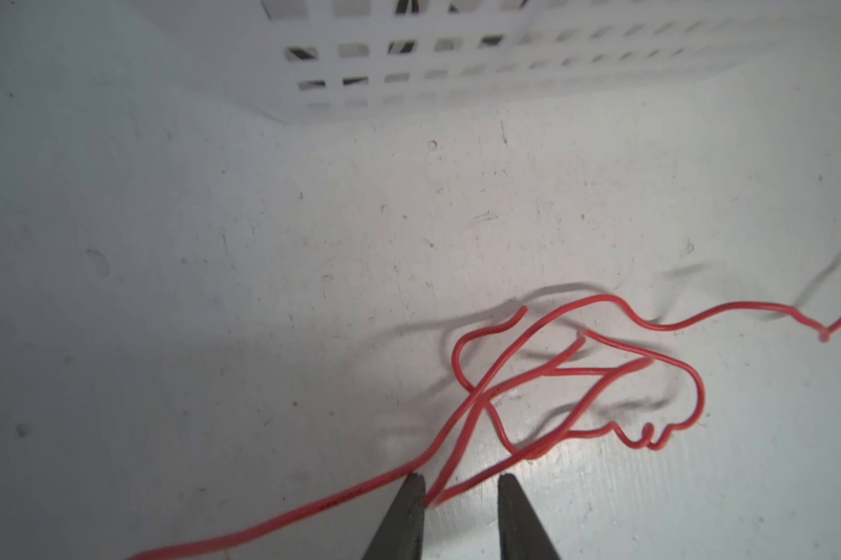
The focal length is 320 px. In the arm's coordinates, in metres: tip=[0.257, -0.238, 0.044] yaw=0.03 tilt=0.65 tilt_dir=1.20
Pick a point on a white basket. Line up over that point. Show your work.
White basket: pixel (322, 59)
Where the gripper would land: (431, 465)
Gap right in the picture ≈ -0.039 m
Gap up in the picture ≈ 0.109 m
Picture right, in the arm's axes = (cos(yaw), sin(yaw)) = (cos(0.03), sin(0.03)) = (1.000, 0.030)
Picture up, in the arm's axes = (-sin(yaw), cos(yaw)) = (-0.030, 1.000)
Move = gap right · picture right + gap up · picture up = -0.039 · (1.000, 0.030) + 0.109 · (-0.030, 1.000) = (-0.042, 0.108) m
New position = tip + move = (0.257, -0.238) + (-0.042, 0.108) = (0.215, -0.130) m
Length of the move = √((-0.042)² + 0.108²) = 0.116 m
Lined up to begin with (within 0.02 m)? 0.116 ≥ 0.02, so no
